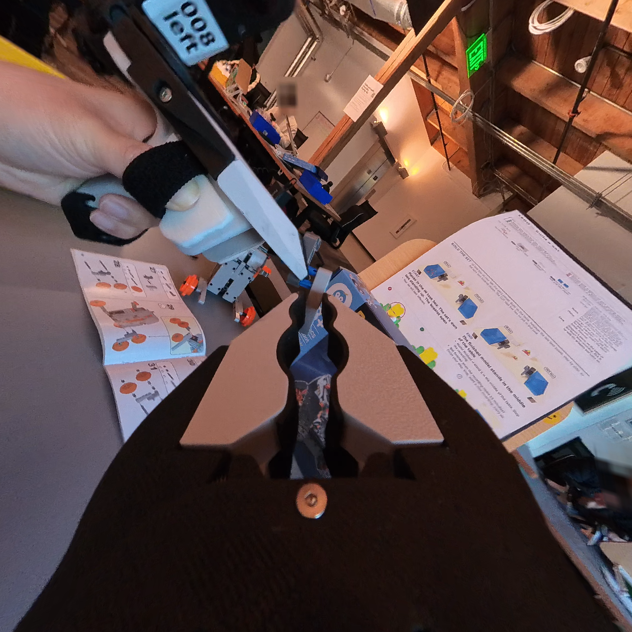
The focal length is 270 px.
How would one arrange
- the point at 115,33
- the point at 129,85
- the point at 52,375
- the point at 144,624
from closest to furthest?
the point at 144,624 → the point at 115,33 → the point at 129,85 → the point at 52,375

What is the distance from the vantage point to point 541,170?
4633 millimetres

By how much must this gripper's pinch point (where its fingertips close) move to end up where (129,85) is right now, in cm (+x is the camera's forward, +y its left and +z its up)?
(1.2, 11.4, 13.0)

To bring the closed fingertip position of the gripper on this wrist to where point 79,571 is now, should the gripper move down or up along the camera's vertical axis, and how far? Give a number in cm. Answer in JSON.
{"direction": "down", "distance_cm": 5.7}

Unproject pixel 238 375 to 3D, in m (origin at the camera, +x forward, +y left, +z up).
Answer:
(0.083, 0.024, -0.019)

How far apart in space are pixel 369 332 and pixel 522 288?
42.7 centimetres

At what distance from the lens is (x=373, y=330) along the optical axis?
102 mm

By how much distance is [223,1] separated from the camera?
0.474 ft

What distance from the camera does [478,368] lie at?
389 mm

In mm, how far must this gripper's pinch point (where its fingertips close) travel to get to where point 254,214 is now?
52

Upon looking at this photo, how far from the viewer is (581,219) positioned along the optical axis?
134.39 inches

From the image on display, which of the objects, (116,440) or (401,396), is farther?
(116,440)

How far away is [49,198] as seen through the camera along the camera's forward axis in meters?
0.159

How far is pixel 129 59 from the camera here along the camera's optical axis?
122 millimetres

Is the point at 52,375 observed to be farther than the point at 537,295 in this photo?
No

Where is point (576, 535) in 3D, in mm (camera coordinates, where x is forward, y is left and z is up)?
(1302, -1278, -1077)

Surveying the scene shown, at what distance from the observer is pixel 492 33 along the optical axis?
3047 millimetres

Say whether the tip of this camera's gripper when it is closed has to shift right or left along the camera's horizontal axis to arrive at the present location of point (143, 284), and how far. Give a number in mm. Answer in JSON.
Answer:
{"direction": "left", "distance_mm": 256}

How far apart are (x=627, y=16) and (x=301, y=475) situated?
375.2 centimetres

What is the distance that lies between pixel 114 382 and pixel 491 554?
33.8 cm

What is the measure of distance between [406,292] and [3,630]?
1.638 feet

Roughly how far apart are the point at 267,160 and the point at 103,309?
2.515m

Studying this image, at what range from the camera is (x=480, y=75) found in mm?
3460

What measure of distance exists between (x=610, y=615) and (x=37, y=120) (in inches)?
84.39

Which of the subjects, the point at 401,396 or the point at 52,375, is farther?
the point at 52,375

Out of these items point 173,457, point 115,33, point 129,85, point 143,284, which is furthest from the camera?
point 143,284

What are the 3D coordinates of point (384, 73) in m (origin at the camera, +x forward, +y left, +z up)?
(2.937, -0.756, 2.685)
